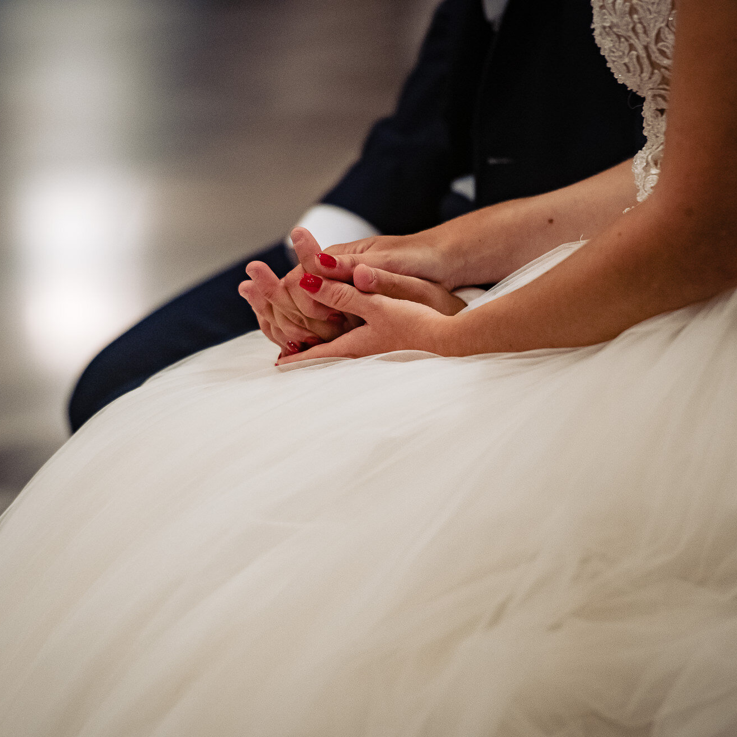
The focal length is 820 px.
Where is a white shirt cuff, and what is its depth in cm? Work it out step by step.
Pixel: (334, 226)
Endpoints: (295, 223), (377, 230)
Apparent size = √((377 − 295)² + (230 − 223)²) = 82 px
Physical size ≈ 6.5 cm
Distance from the camera = focal length × physical size / apparent size = 820 × 6.5 / 82 = 65.0 cm
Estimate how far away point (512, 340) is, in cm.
36.7
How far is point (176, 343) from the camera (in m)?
0.589
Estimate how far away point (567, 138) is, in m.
0.530
